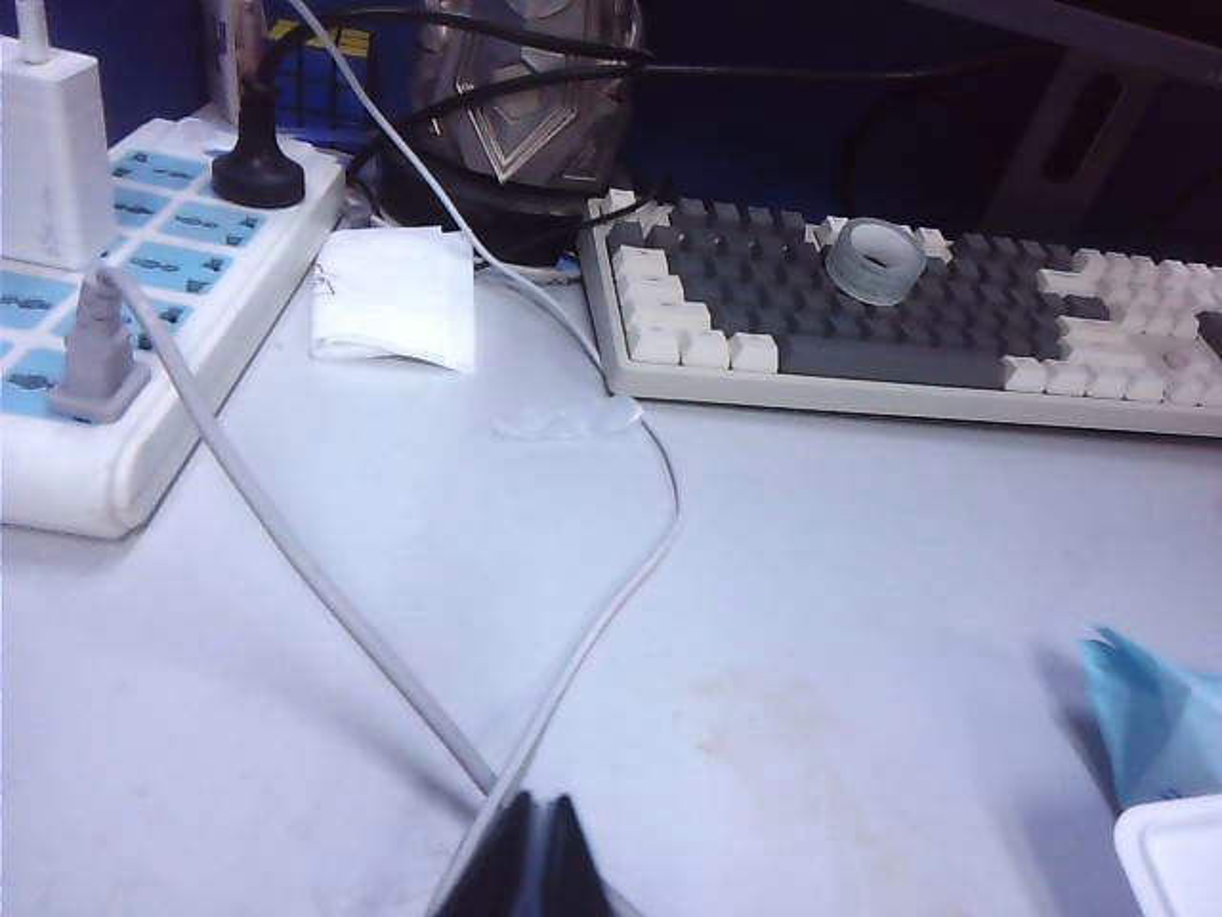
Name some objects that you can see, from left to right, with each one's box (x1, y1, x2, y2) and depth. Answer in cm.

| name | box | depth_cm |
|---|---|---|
| white power strip | [0, 118, 344, 537] | 33.9 |
| white charger | [0, 0, 116, 269] | 30.6 |
| gray power plug | [48, 271, 151, 424] | 25.9 |
| black power plug | [212, 78, 306, 208] | 38.0 |
| white tissue packet | [311, 227, 475, 373] | 38.5 |
| mechanical keyboard | [579, 199, 1222, 437] | 39.5 |
| tape roll | [825, 218, 926, 306] | 43.0 |
| blue plastic wrapper | [1083, 629, 1222, 808] | 24.7 |

